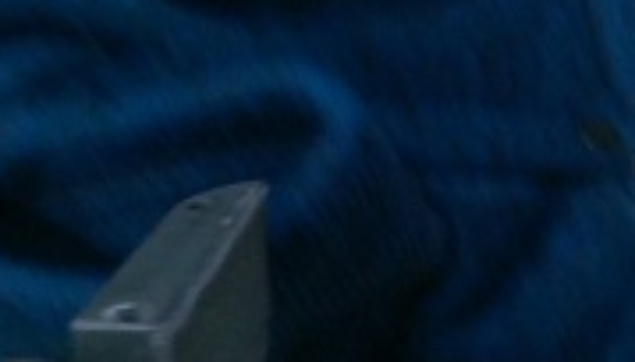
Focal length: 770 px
<question>What distance is there between the surface at (523, 94) and the surface at (360, 360)? In centimetres, please.</question>
<answer>Close to 8.1 centimeters.</answer>
<question>What's the camera depth reading for the surface at (360, 360)? In centimetres, please.</question>
<answer>The camera is 17.6 centimeters from the surface at (360, 360).</answer>
<question>Report the point-to-point distance between the surface at (597, 157) and the surface at (562, 310). In centimetres, please.</question>
<answer>Somewhere around 4.3 centimeters.</answer>
<question>i need the depth for the surface at (377, 69)
In centimetres, please.</question>
<answer>20.0 centimeters.</answer>
<question>Can you measure the surface at (462, 182) to the surface at (377, 69)? In centimetres, please.</question>
<answer>Looks like 3.7 centimeters.</answer>
<question>what is distance of the surface at (597, 157) to the camera
In centimetres, please.</question>
<answer>Around 19.3 centimeters.</answer>
<question>What's the distance from my viewpoint to the surface at (562, 310)? In centimetres, please.</question>
<answer>Looks like 17.5 centimeters.</answer>
